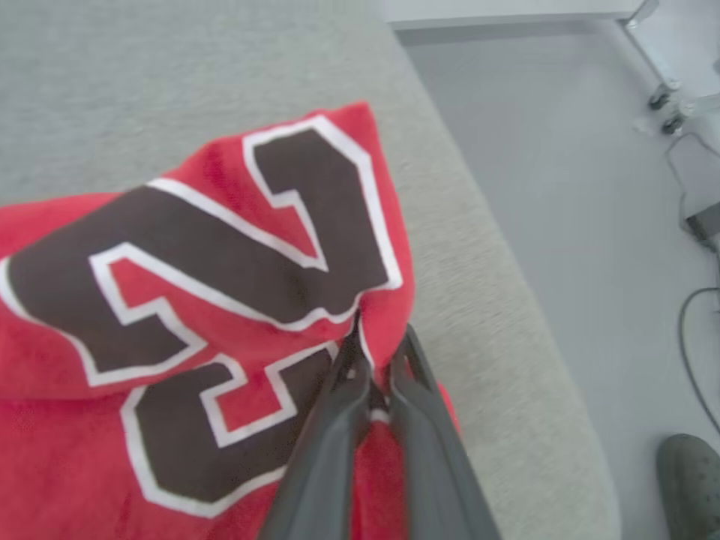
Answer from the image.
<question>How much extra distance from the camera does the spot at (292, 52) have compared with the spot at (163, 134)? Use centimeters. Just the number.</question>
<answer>4.7</answer>
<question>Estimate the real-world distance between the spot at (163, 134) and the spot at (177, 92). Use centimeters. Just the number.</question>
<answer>3.1</answer>
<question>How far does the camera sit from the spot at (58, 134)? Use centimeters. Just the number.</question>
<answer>17.9</answer>
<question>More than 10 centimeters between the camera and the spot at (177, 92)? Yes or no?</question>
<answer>yes</answer>
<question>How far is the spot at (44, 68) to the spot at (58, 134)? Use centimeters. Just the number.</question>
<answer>4.8</answer>
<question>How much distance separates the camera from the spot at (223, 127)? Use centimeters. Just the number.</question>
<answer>19.8</answer>
